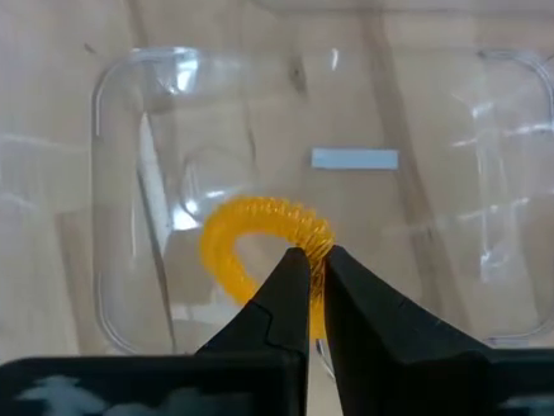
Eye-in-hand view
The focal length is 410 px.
Q1. Can you tell how far point (389, 310) is from the camera, in cm?
A1. ~7.2 cm

Q2. What's the camera depth reading for point (460, 132), in cm?
A2. ~20.1 cm

Q3. what depth is point (29, 306) at
Use cm.
A3. ~19.5 cm

Q4. I want to know how far point (470, 288) is from the camera. Use cm.
A4. ~20.0 cm

Q5. Estimate, in the real 3D scene, the distance from point (37, 143) to point (470, 288). Use cm.
A5. ~22.0 cm

Q6. please estimate depth for point (543, 306)
Use cm.
A6. ~20.1 cm

